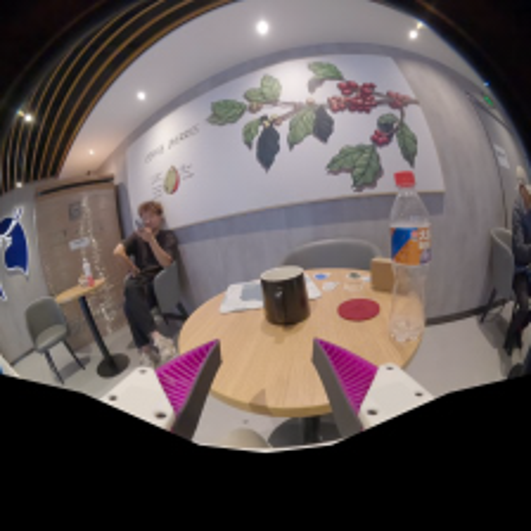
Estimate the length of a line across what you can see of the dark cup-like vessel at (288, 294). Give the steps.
Actual size ≈ 8.5 cm
Edges: (264, 298), (307, 292)
Apparent size = √((307 − 264)² + (298 − 292)²) = 43 px
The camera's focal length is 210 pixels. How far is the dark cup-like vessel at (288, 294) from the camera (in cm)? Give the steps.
Distance from the camera = focal length × actual size / apparent size = 210 × 8.5 / 43 = 41.5 cm
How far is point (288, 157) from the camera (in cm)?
127.7
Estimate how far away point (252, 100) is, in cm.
118.5
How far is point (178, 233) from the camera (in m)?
1.864
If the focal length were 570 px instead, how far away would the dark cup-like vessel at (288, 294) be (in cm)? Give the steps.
Distance from the camera = focal length × actual size / apparent size = 570 × 8.5 / 43 = 112.7 cm
